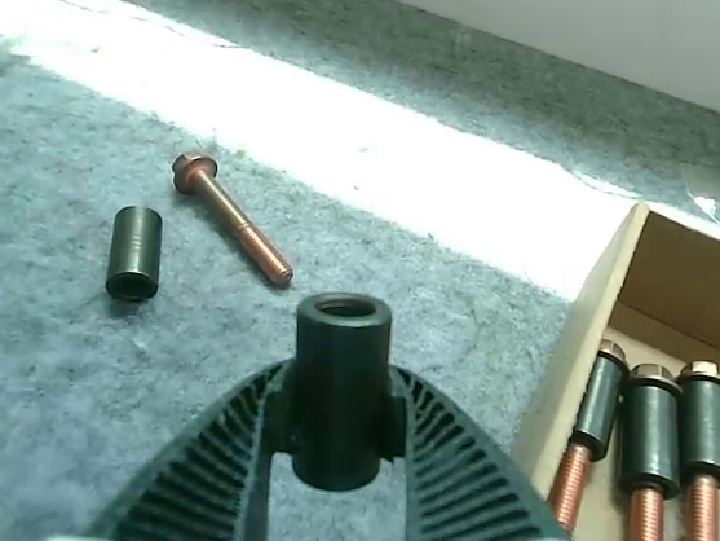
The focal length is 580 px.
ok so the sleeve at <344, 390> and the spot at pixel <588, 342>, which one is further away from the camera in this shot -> the spot at pixel <588, 342>
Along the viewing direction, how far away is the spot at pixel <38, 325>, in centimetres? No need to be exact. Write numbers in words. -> twenty-one centimetres
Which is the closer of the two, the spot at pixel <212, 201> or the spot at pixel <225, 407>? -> the spot at pixel <225, 407>
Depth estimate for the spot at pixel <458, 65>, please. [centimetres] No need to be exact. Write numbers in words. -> thirty-eight centimetres
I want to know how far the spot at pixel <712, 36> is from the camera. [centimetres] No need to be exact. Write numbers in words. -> thirty-six centimetres
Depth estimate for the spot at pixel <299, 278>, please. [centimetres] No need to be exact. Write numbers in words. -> twenty-four centimetres
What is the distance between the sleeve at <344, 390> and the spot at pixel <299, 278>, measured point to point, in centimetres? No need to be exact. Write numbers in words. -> thirteen centimetres
